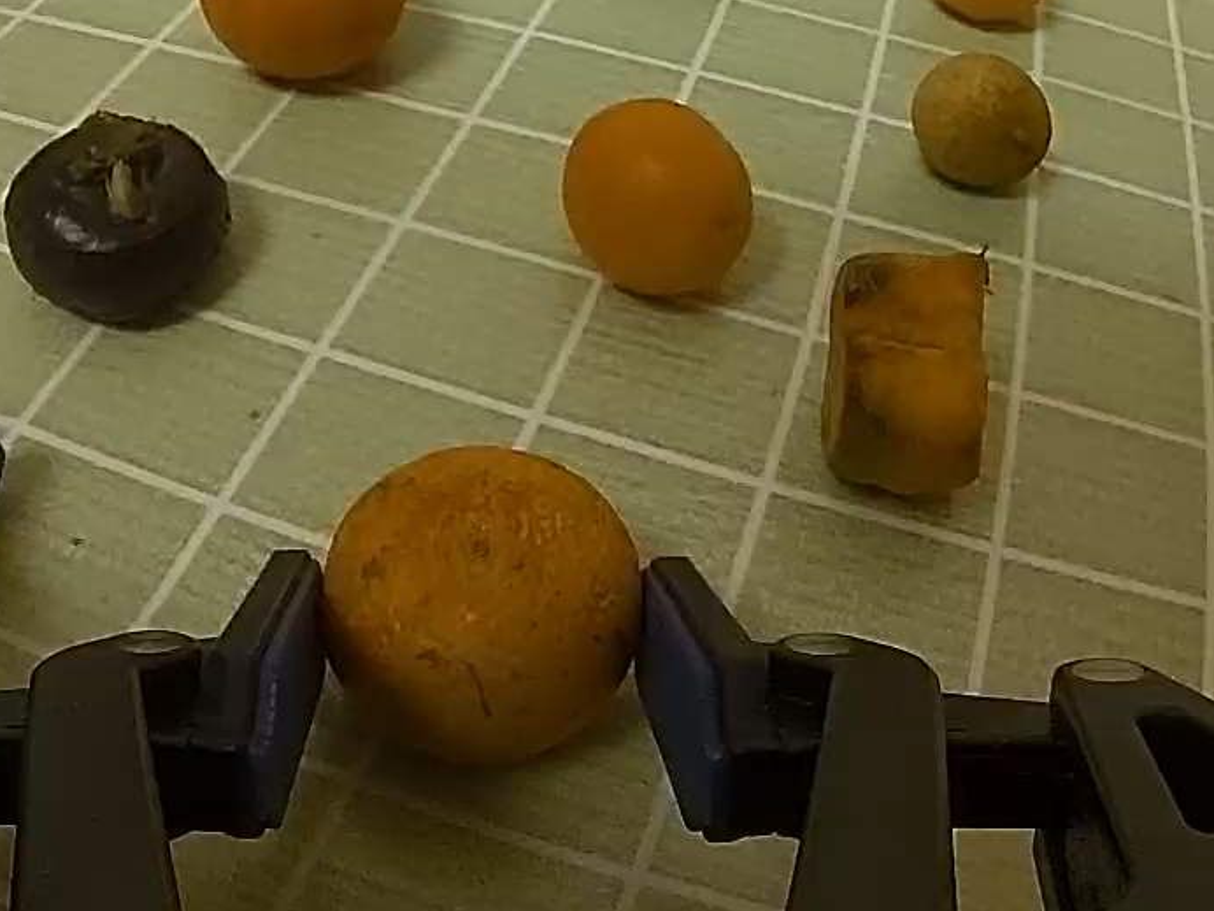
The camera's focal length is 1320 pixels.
If the image is split into two equal columns numbered 0 and 1 from the left, which holds the brown chunk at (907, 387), column 1 or column 0?

column 1

Would swinging the camera left bring the brown chunk closer to the middle of the image?

no

